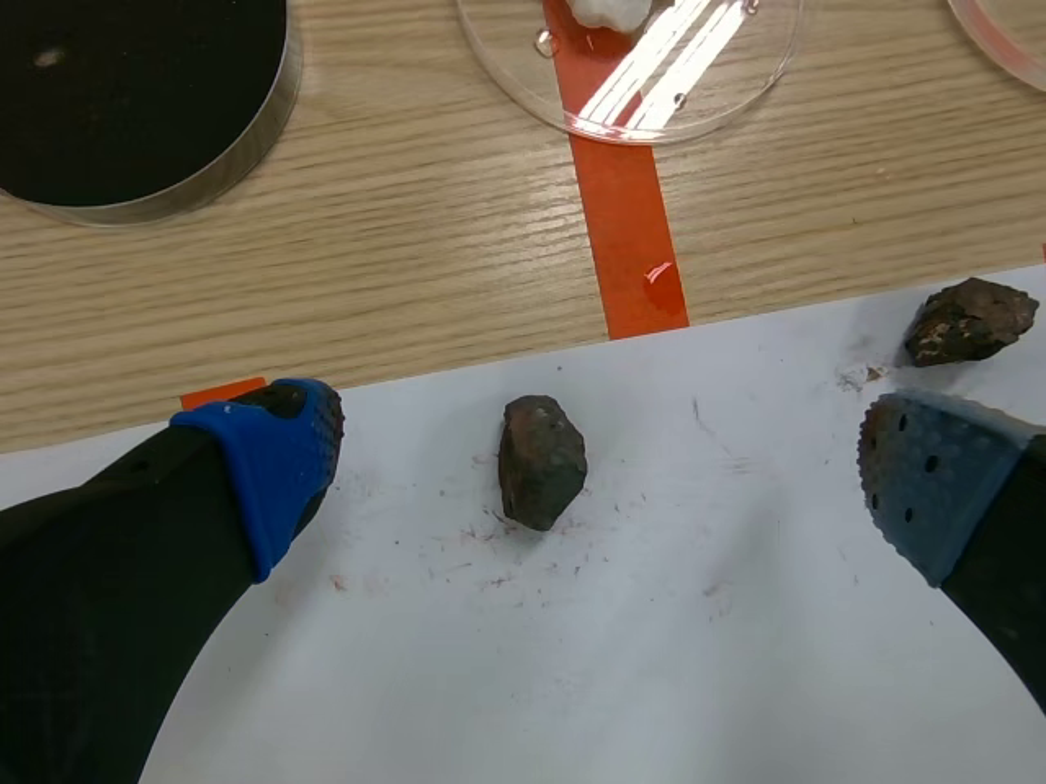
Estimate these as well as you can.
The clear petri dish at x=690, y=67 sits 16 centimeters from the camera.
